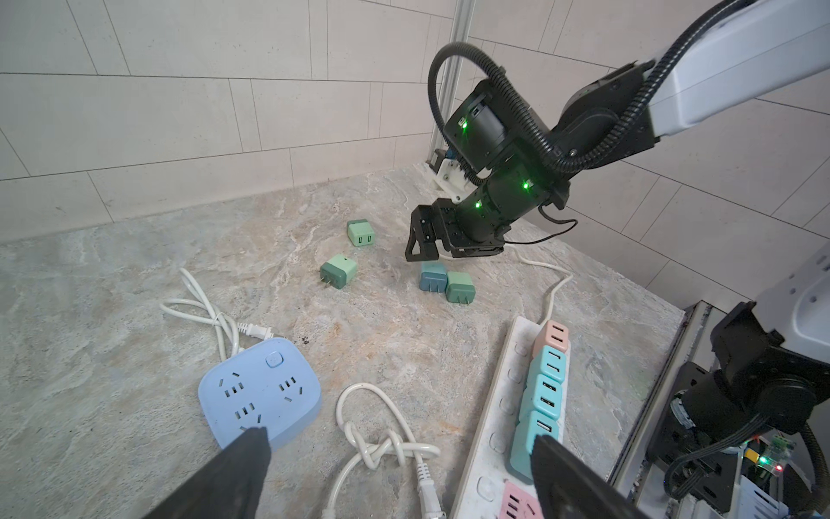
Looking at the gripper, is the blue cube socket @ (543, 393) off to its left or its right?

Right, judging by the image.

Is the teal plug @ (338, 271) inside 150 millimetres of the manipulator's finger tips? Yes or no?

No.

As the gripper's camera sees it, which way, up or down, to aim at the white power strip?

Down, toward the white power strip.

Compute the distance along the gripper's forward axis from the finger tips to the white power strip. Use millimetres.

Estimated 97 millimetres.

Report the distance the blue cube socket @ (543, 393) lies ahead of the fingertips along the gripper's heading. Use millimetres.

Still 139 millimetres.

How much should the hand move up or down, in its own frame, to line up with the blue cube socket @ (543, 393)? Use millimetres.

Shift 132 millimetres down.

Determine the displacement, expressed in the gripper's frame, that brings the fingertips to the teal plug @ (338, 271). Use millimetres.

Shift 89 millimetres to the left, 103 millimetres down and 335 millimetres forward.

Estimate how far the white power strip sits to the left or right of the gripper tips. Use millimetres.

Around 79 millimetres to the right.

